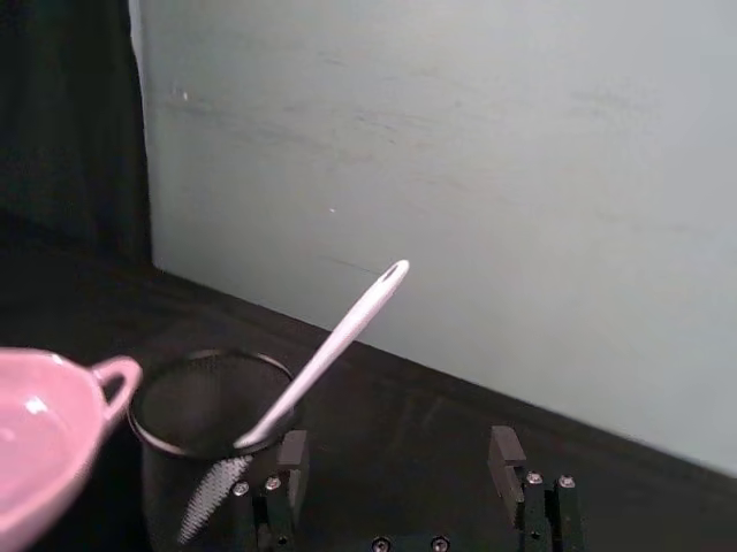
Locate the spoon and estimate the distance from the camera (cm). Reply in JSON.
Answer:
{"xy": [333, 345], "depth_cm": 23.6}

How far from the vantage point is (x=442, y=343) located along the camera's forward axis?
805mm

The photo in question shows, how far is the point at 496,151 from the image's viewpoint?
0.67m

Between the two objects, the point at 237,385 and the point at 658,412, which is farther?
the point at 658,412

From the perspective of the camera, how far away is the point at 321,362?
0.24 m

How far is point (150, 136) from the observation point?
892mm

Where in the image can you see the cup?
[206, 438]

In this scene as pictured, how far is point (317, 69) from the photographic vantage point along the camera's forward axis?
72.3 centimetres

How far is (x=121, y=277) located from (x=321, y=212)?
0.36 metres

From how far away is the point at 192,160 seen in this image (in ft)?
2.87

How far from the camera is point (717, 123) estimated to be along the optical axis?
0.56 m

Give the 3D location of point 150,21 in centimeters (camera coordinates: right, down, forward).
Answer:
(-39.0, -46.1, 80.6)

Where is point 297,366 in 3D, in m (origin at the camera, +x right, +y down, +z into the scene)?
(-0.068, 0.086, 0.439)

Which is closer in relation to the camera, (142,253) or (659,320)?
(659,320)

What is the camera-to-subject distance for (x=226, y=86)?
793mm

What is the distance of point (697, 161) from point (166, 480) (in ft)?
2.25

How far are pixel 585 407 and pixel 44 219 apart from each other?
103.6cm

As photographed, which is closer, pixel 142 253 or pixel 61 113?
pixel 61 113

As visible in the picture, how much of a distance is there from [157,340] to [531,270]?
21.13 inches
